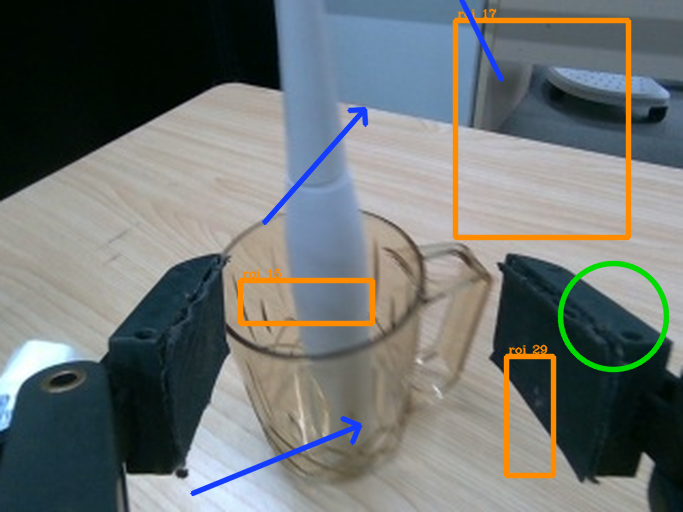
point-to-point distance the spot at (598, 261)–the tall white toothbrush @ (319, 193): 0.250 m
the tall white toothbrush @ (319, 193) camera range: 0.121 m
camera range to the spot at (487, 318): 0.274 m
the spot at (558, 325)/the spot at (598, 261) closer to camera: The spot at (558, 325)
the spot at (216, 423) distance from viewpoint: 0.233 m
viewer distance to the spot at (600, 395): 0.071 m
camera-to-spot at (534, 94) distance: 1.717 m
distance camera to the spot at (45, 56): 1.026 m
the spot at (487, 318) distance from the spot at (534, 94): 1.689 m
